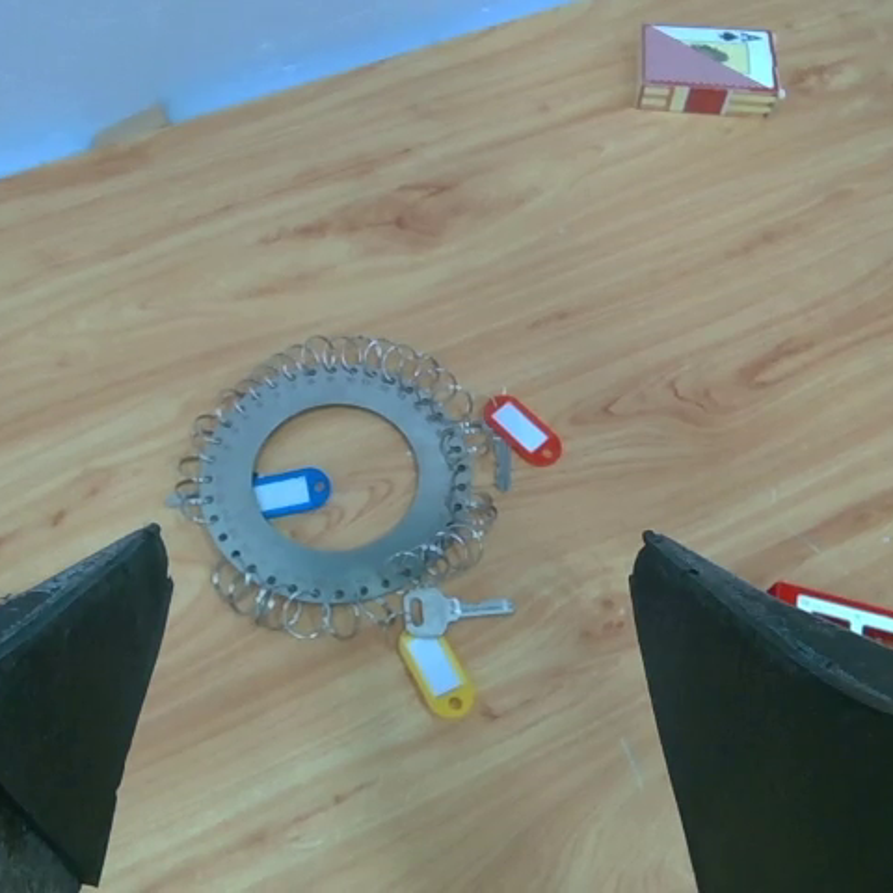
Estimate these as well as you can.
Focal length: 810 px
The small blue-tagged key at pixel 291,492 is where the yellow-tagged key at pixel 428,655 has to end up. Which way does it move, left or right? Return JSON.
=> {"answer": "left"}
To get to the yellow-tagged key at pixel 428,655, does the small blue-tagged key at pixel 291,492 need to travel up or down in the frame? Return JSON.
=> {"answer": "down"}
